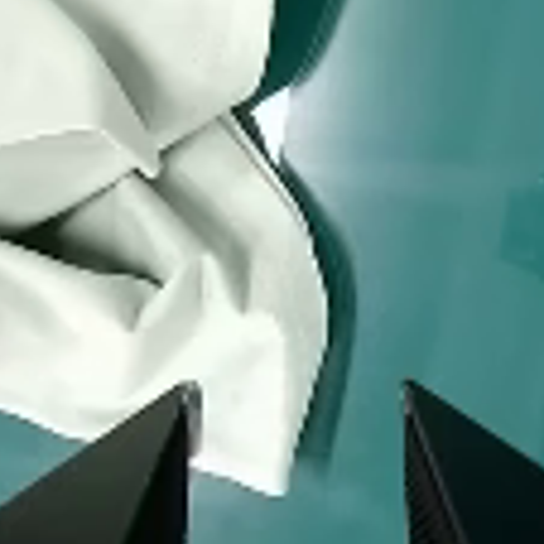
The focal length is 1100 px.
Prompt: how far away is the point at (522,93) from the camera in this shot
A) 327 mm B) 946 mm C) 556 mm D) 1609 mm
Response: A

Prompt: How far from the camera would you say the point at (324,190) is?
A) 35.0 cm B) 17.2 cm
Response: A

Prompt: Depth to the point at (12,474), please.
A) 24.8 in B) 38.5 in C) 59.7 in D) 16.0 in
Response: D

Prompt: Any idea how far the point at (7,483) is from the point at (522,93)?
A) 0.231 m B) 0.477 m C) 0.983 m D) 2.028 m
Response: A

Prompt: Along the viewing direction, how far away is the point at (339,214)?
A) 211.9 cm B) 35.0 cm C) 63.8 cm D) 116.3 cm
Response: B

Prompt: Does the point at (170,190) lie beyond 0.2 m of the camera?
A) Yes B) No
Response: A

